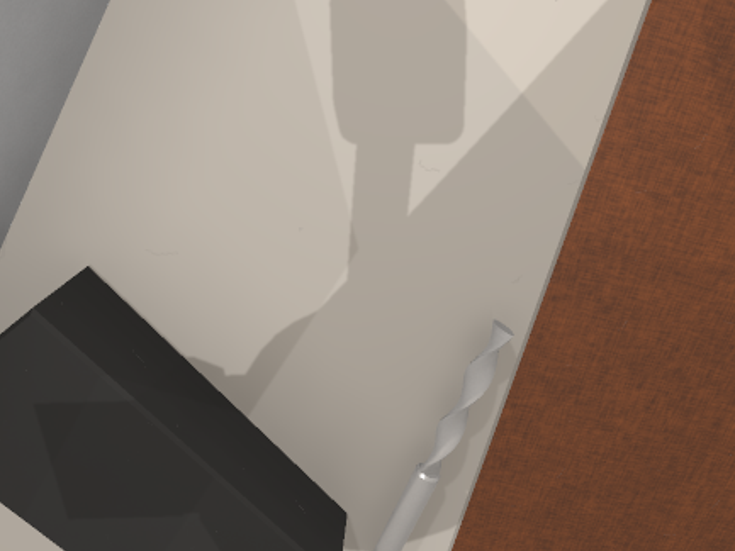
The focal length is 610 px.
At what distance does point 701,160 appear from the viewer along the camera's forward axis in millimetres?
758

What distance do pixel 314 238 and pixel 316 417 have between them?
6.3 centimetres

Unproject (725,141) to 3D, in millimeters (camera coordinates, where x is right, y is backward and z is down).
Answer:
(461, -747, -173)

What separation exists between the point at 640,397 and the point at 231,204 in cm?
87.7

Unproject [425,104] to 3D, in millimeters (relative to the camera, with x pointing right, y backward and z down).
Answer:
(16, -164, -46)

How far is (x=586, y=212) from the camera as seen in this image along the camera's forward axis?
2.611 feet

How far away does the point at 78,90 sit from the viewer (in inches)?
6.66

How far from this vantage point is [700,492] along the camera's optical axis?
96.2cm

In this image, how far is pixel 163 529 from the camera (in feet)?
0.611

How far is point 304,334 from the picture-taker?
19.3 centimetres

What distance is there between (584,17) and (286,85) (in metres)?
0.080

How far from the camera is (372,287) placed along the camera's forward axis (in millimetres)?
186

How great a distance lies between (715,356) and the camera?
866mm
